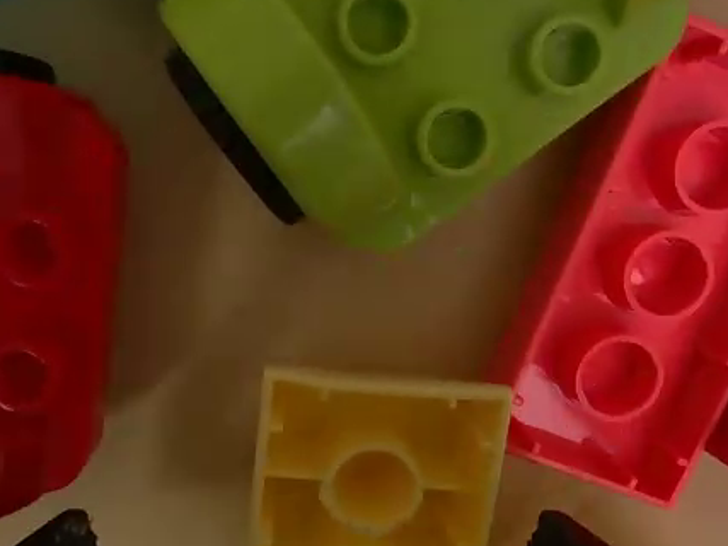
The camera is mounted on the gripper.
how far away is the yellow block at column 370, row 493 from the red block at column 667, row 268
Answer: About 0.06m
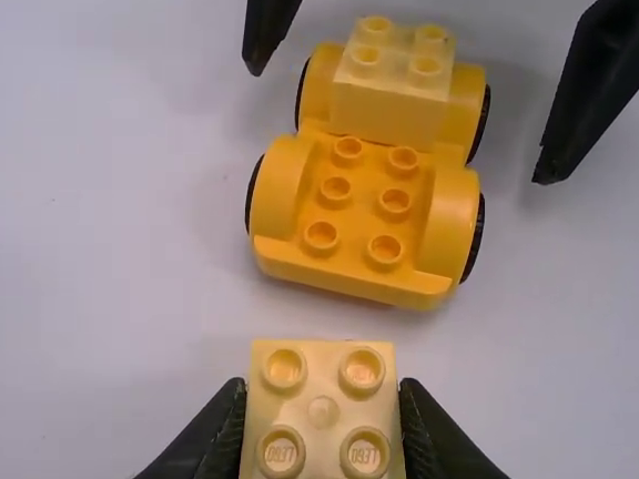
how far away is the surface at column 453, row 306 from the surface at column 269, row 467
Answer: About 0.07m
